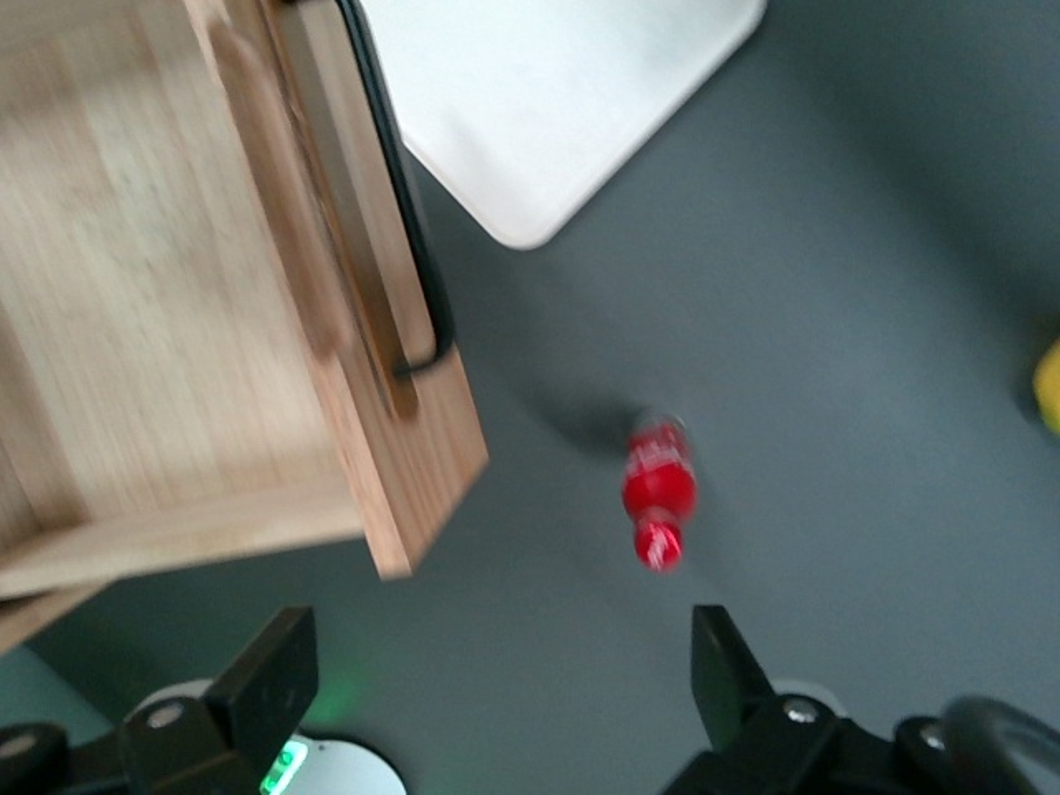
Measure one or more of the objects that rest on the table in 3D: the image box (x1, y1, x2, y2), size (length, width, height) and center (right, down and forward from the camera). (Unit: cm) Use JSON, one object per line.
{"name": "red soda bottle", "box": [623, 414, 697, 571], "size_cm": [4.7, 3.8, 19.2], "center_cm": [9.3, 5.6, 46.0]}

